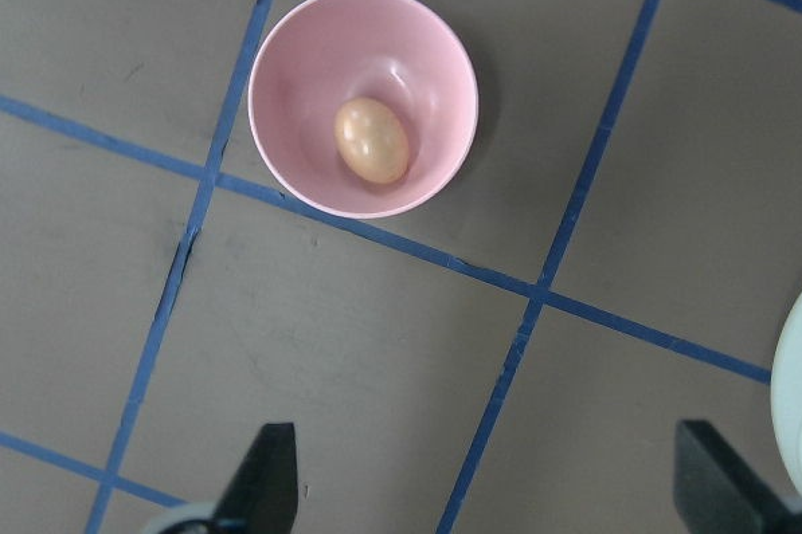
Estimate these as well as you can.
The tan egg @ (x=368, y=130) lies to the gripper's left.
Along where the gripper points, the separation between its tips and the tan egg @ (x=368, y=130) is 230 millimetres.
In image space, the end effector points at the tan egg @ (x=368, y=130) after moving up.
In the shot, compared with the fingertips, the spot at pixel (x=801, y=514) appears lower.
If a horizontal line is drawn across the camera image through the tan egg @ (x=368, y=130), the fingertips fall below it.
